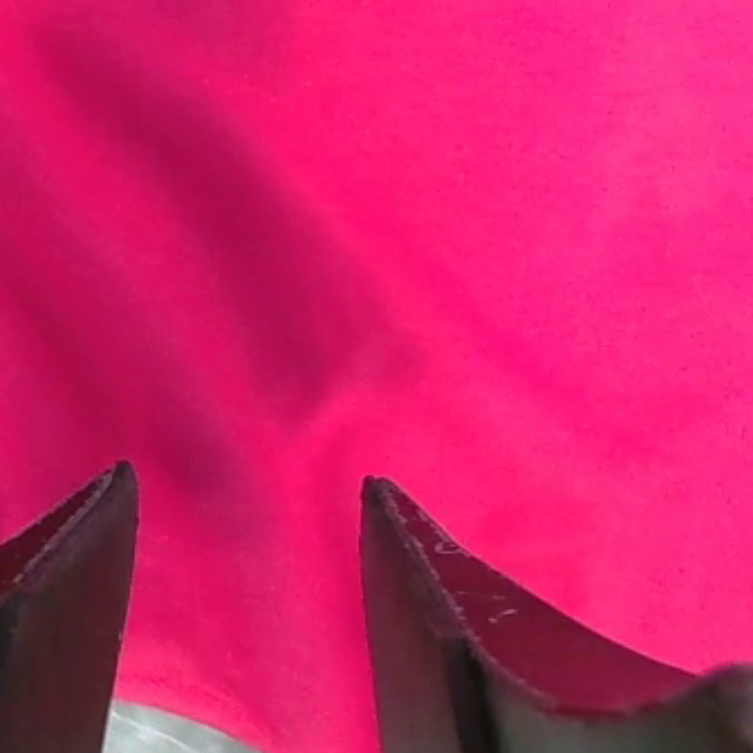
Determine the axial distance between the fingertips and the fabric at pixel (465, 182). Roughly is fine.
approx. 5 cm
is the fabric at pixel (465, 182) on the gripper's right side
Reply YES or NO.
YES
